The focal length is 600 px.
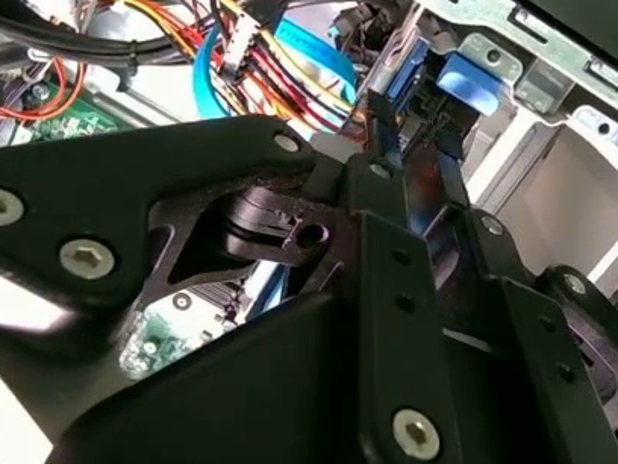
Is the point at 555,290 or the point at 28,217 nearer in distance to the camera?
the point at 28,217

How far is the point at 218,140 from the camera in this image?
0.103 m

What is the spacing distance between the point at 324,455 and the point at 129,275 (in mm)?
30

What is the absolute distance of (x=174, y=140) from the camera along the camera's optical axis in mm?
97

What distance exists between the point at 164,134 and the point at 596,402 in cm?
7.6

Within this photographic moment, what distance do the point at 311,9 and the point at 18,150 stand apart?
0.235 metres

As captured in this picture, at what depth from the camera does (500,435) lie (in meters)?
0.079

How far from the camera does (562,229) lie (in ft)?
0.736

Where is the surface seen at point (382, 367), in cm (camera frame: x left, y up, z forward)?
(-0.9, -1.6, 7.1)

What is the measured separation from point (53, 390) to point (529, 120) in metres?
0.134

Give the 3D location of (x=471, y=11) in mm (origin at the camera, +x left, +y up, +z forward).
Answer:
(-39, 53, 136)

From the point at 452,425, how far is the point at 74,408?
0.041m

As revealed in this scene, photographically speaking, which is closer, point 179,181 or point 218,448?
point 218,448

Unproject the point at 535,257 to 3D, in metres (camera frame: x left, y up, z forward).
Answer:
(-0.095, -0.011, 0.245)

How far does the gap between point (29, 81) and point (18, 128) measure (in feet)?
0.126

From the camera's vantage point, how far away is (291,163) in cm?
11.0

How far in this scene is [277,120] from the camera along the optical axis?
11.8 centimetres

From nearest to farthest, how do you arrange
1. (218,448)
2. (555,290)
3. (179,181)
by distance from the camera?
(218,448), (179,181), (555,290)

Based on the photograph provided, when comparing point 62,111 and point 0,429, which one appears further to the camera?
point 62,111

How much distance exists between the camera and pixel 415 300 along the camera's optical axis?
85mm

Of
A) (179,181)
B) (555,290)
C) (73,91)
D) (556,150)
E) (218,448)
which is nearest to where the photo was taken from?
(218,448)

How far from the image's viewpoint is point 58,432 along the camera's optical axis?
65mm

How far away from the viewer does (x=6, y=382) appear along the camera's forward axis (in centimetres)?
6.7
